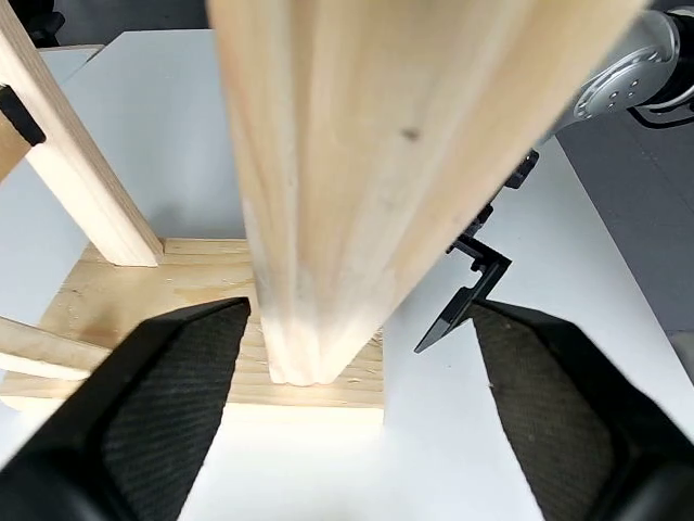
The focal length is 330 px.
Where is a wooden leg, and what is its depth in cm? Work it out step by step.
Position in the image: (68, 162)
Endpoints: (31, 162), (85, 128)
Span in the image = sqrt((85 - 31)^2 + (162 - 128)^2) = 64 px
Actual span: about 3.7 cm
Depth = focal length * actual span / span in the image = 330 * 3.7 / 64 = 19.1 cm
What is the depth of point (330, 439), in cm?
19.5
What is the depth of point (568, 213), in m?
0.316
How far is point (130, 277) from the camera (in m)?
0.237
